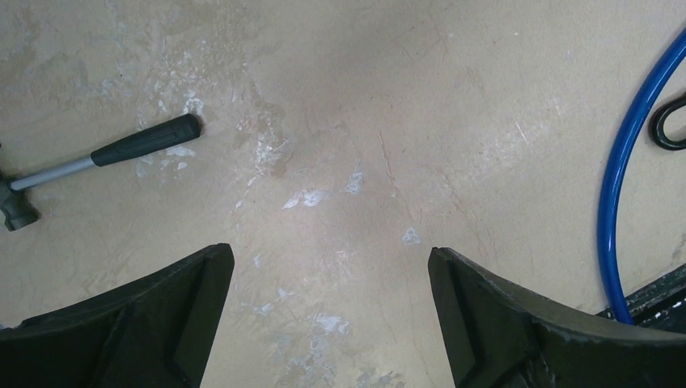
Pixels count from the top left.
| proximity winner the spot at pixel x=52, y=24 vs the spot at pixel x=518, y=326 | The spot at pixel x=518, y=326. |
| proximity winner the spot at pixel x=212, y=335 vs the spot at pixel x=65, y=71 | The spot at pixel x=212, y=335. |
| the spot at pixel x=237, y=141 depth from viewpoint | 272 mm. |
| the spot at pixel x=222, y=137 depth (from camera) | 270 mm. |
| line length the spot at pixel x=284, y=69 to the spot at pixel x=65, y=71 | 158 mm. |
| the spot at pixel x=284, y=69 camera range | 260 mm. |
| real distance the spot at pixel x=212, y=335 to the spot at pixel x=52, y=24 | 260 mm. |
